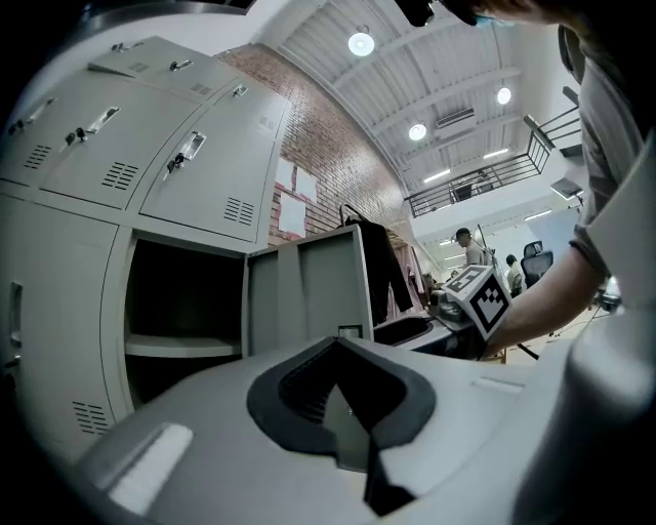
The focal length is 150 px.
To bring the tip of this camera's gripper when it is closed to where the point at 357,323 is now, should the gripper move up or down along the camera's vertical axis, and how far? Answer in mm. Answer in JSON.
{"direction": "down", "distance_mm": 39}

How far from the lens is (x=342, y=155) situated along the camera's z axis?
6.527 feet

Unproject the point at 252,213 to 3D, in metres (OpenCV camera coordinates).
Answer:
(-0.199, -0.122, 0.372)

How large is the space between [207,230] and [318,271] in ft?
0.844

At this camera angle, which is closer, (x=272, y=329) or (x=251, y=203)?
(x=272, y=329)

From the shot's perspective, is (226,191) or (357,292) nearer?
(357,292)

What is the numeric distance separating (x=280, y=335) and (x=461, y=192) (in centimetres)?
571.4

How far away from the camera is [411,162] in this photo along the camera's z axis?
4.565 m

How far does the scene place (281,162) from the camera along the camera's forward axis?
1.085m

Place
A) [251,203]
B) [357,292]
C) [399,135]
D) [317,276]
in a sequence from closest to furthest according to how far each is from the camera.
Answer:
1. [357,292]
2. [317,276]
3. [251,203]
4. [399,135]

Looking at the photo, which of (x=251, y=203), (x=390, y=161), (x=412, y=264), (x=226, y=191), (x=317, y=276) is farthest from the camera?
(x=390, y=161)

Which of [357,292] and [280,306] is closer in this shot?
[357,292]

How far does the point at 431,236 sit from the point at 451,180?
2.009 meters

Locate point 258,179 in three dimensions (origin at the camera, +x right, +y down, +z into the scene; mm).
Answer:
(-207, -238, 405)

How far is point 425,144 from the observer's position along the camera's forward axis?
3.892 metres

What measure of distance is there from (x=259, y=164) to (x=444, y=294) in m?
0.564

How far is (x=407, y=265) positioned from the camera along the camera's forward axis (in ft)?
4.745

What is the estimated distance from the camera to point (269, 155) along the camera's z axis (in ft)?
1.491

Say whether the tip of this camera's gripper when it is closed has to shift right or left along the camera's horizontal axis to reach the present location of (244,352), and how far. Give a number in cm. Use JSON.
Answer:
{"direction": "left", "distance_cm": 17.9}

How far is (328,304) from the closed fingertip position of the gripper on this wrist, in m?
0.131

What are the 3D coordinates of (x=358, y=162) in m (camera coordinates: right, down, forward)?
(0.504, -1.683, 2.380)

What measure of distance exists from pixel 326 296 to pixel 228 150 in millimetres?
483

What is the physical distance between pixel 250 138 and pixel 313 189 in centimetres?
92.3

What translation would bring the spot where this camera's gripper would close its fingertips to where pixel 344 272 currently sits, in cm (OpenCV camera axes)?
(1.7, -3.5, 13.1)

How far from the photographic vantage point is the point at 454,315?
152mm

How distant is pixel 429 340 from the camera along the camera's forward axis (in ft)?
0.472

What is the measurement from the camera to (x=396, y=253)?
151.7 cm
